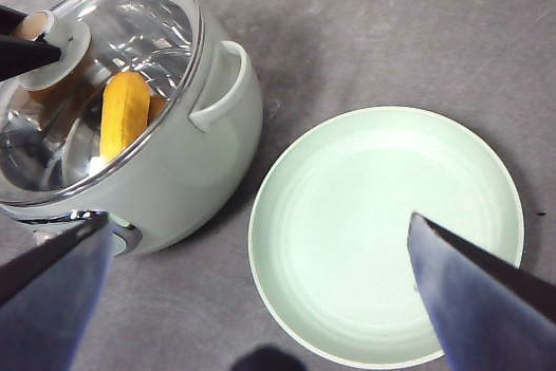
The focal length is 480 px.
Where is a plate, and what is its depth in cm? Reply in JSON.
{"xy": [385, 229], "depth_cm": 36.3}
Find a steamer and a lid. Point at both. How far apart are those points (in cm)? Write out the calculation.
Steamer: at (189, 166), depth ≈ 36.1 cm
Lid: at (158, 18), depth ≈ 45.3 cm
Difference in the image plane ≈ 14.1 cm
Depth difference = 45.3 − 36.1 = 9.2 cm
Straight-line distance = √(difference in the image plane² + depth difference²) = √(14.1² + 9.2²) = 16.8 cm
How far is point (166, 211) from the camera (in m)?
0.371
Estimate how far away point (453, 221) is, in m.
0.346
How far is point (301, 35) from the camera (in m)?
0.511
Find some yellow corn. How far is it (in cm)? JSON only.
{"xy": [124, 112], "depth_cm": 43.4}
